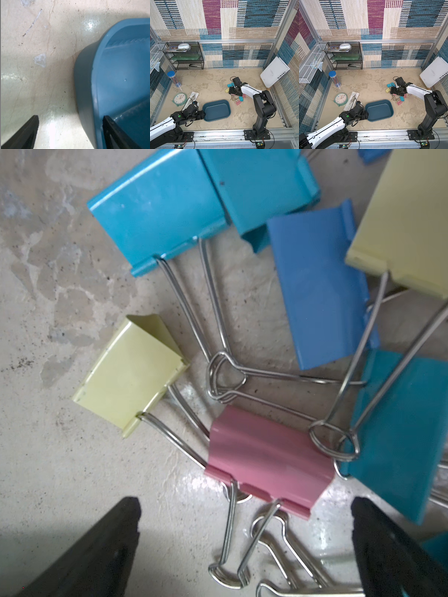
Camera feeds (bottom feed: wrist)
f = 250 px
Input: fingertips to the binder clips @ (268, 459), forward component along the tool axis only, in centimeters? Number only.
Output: 1.9
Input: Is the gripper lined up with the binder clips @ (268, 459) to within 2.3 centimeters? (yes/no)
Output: Yes
